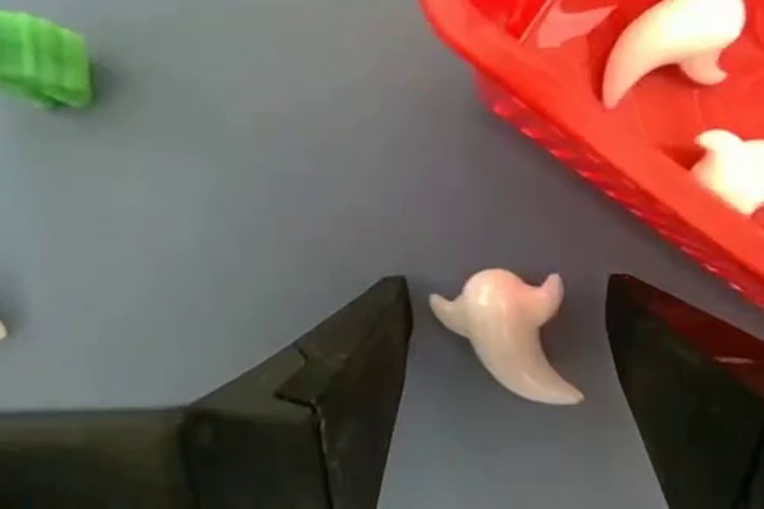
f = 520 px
### Vertical offset of the white ghost @ x=503, y=332 w.r.t. gripper axis, gripper frame. [cm] Answer in JSON. Positive means down.
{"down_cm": 0.2}

### how far to the green trinket @ x=16, y=52 from gripper tips in each direction
[cm] Answer in JSON. Count right and down and forward as positive.
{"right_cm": -7.5, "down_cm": -5.2, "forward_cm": -1.5}

